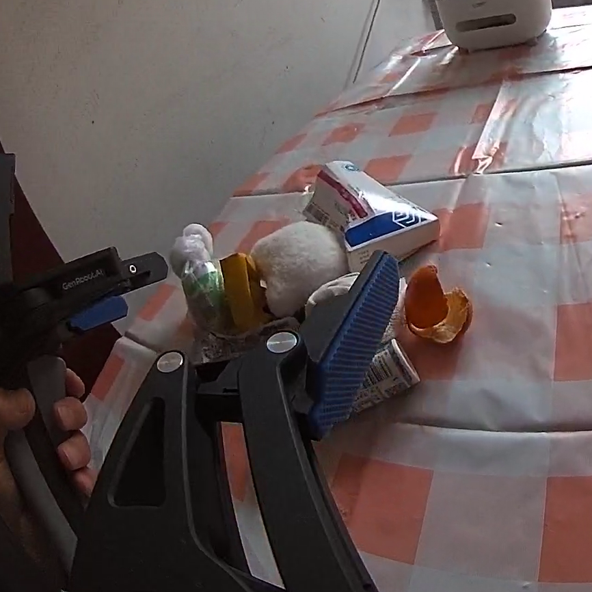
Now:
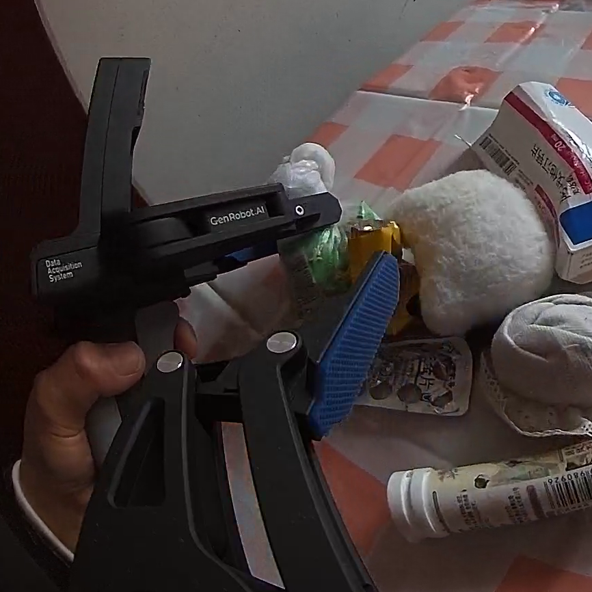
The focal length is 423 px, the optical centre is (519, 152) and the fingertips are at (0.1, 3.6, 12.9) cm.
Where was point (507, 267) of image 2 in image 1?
[311, 264]
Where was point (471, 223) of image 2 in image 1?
[290, 244]
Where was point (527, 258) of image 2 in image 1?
[324, 259]
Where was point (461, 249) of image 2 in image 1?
[284, 259]
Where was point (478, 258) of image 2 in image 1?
[294, 262]
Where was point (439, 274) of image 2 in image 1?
[274, 276]
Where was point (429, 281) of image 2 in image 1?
[269, 282]
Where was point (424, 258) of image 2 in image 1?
[267, 271]
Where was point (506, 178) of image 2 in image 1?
[323, 226]
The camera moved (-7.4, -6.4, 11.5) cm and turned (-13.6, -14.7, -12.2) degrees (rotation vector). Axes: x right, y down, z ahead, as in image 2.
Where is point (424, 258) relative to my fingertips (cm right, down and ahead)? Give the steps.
Same point in image 1: (267, 271)
Lens distortion: too large to triangulate
Estimated depth ≈ 19.3 cm
Right of the camera ≈ -4.5 cm
Down from the camera ≈ 5.0 cm
Offset = (right, down, depth) - fingertips = (-4.5, 5.0, 19.3) - (0.1, 3.6, 12.9) = (-4.6, 1.4, 6.4) cm
Would the fingertips close on that exact spot? no
